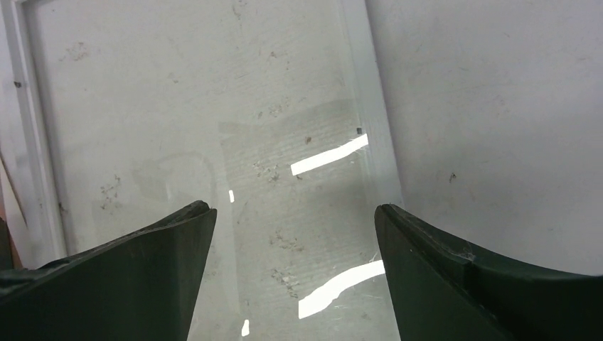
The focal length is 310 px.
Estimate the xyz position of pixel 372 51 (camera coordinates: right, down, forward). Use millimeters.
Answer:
(53, -86, 224)

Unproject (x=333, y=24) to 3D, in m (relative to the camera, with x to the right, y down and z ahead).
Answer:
(0.026, -0.110, 0.231)

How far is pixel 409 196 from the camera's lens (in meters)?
0.221

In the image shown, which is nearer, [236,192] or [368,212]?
[368,212]

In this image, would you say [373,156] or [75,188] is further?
[75,188]

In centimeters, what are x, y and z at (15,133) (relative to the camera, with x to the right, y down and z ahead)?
(-27.4, -3.6, 29.4)

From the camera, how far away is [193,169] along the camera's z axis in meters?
0.269

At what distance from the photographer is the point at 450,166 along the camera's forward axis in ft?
0.697

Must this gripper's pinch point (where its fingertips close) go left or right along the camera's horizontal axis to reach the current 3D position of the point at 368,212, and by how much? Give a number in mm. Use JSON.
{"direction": "right", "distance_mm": 55}

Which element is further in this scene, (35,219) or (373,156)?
(35,219)

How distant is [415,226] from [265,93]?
0.176m

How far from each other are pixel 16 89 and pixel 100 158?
0.331ft

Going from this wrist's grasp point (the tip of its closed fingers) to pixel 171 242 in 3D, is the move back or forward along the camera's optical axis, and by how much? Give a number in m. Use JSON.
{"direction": "back", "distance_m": 0.047}

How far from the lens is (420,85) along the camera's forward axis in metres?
0.216

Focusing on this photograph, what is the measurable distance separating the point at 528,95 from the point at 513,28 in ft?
0.149

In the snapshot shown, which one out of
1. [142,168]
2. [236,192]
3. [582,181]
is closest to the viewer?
[582,181]

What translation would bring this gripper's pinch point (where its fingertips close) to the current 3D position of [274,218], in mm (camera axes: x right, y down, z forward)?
(-17, 21, 101)

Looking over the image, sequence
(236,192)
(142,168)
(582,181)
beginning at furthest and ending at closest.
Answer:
(142,168), (236,192), (582,181)

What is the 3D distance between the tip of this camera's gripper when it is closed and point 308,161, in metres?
0.095

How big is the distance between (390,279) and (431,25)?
177mm

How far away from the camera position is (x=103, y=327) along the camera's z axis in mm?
68

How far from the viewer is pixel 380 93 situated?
0.730ft

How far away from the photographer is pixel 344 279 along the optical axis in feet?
0.774

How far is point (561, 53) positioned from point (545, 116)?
4.0 centimetres

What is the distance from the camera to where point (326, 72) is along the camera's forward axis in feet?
0.767

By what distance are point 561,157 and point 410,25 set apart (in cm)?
13.1

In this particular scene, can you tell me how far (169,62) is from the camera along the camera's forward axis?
27.1 centimetres
